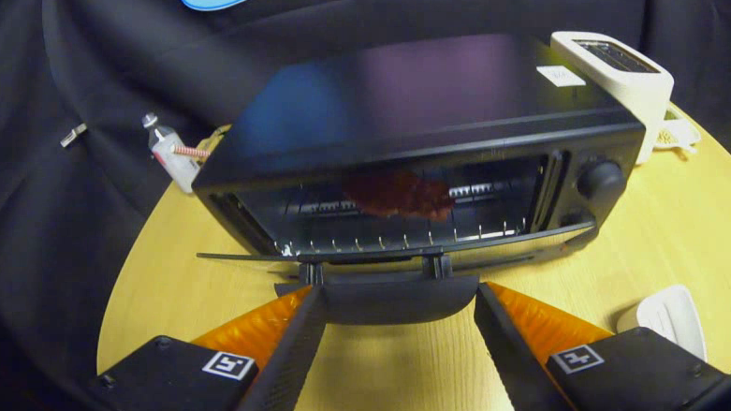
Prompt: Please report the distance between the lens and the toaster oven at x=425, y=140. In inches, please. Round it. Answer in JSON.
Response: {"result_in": 7}

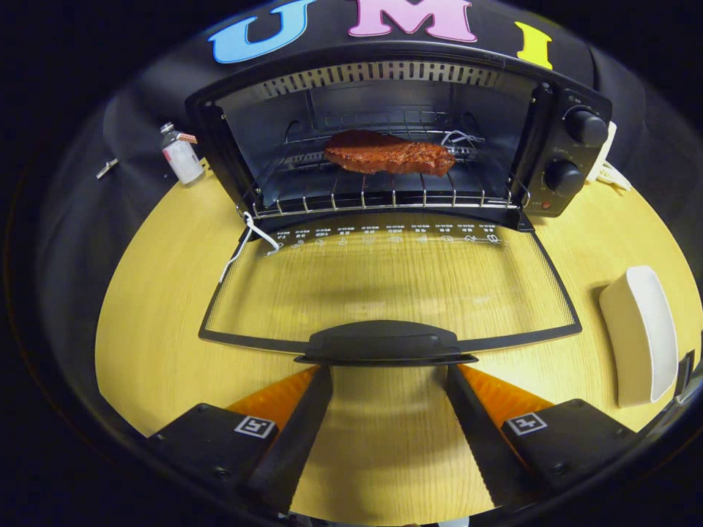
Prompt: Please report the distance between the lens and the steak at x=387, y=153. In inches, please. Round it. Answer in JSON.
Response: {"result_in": 6}

